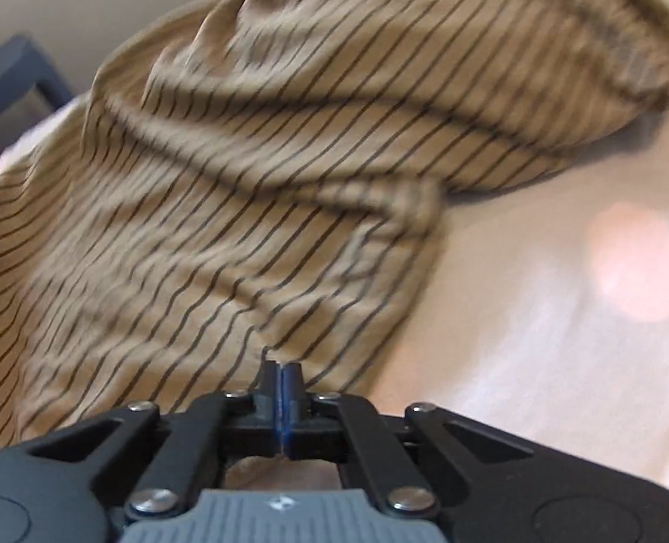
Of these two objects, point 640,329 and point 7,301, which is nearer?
point 640,329

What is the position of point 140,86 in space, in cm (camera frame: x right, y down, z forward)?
(-13.0, -12.9, 27.0)

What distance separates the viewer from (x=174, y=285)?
8.15 inches

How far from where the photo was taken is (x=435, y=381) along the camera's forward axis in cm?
18.6

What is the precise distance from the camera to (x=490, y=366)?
7.31 inches

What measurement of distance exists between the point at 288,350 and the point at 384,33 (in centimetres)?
16.9

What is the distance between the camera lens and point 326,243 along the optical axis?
0.689 ft

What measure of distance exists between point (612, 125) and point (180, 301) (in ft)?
0.86

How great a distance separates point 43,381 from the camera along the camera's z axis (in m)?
0.19

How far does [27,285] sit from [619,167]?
1.241 ft

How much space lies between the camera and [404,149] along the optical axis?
212 mm

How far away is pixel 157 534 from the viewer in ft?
0.16

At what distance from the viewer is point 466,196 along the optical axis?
0.23 metres

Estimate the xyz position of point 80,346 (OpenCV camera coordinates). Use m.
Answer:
(-0.128, 0.038, 0.200)

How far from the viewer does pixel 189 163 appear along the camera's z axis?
0.778 ft

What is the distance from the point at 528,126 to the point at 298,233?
13.6 cm

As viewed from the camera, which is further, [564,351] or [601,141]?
[601,141]

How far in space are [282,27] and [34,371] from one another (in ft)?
0.79

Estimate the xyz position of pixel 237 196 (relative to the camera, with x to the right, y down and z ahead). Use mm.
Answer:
(-51, -40, 231)

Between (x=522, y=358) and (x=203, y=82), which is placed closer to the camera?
(x=522, y=358)

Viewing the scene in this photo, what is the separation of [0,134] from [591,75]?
1.14 m
